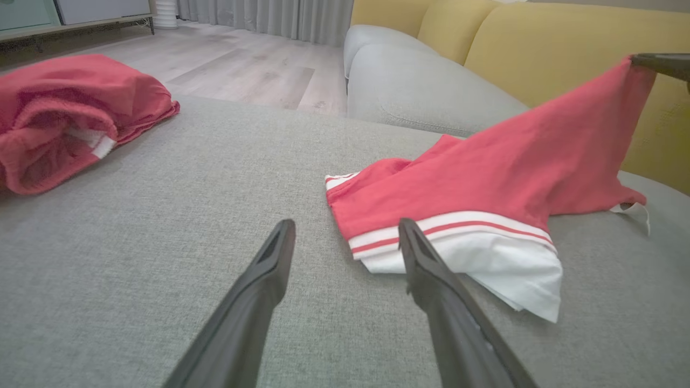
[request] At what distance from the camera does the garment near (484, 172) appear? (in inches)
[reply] about 8.1in
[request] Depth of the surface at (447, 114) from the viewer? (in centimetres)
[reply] about 60.2cm
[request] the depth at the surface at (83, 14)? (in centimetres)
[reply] about 152.6cm
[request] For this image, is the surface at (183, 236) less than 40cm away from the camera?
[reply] yep
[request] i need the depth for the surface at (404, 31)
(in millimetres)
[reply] about 2379mm
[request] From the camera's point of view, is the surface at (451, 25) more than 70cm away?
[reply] yep
